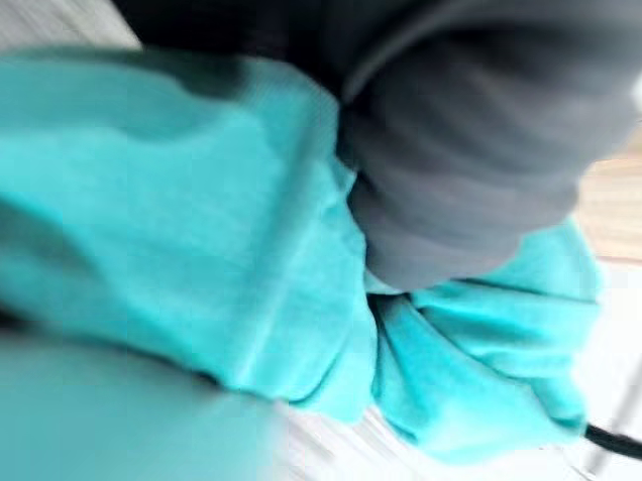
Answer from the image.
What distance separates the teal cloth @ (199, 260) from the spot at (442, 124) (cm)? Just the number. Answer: 6.4
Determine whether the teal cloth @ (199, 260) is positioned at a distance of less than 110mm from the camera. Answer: Yes.
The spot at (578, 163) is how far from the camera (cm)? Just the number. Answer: 6.9
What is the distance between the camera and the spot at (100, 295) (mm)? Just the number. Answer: 74
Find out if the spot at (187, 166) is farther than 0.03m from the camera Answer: Yes.
